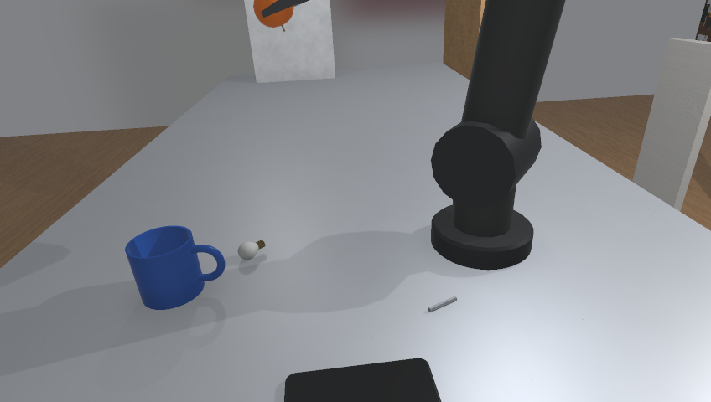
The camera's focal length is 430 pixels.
Please determine whether the bulb at (250, 249) is closer to the camera than point (261, 59). True or false? -> true
How much farther off is point (526, 181) than the mug at (169, 270)? -> Roughly 30.3 cm.
What's the distance to point (315, 398) from the camera position? -> Depth: 39.3 cm.
Which one is closer up, point (81, 328) or point (339, 203)? -> Point (81, 328) is closer to the camera.
